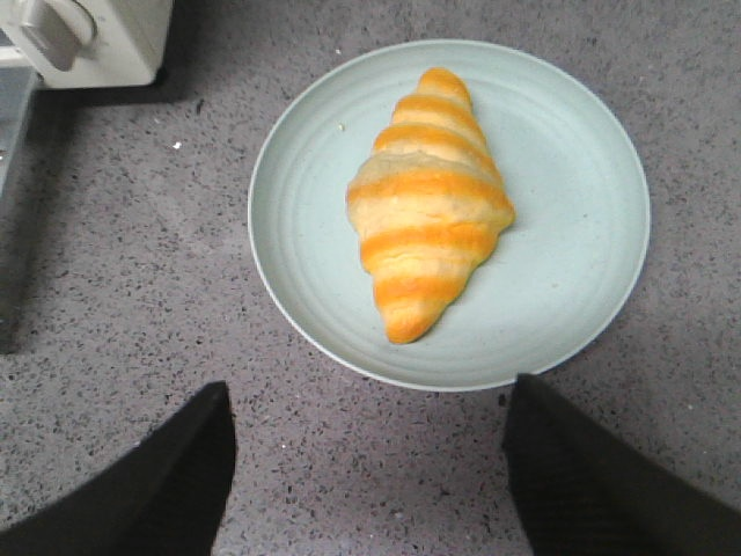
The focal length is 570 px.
If the image were mirrored left to right before planning, on which side, right or left, would the smooth pale green plate at pixel (559, 275) appear?
left
Which side should I shove the smooth pale green plate at pixel (559, 275) from, right or left, so it slides out of the frame across the closer side edge?
left
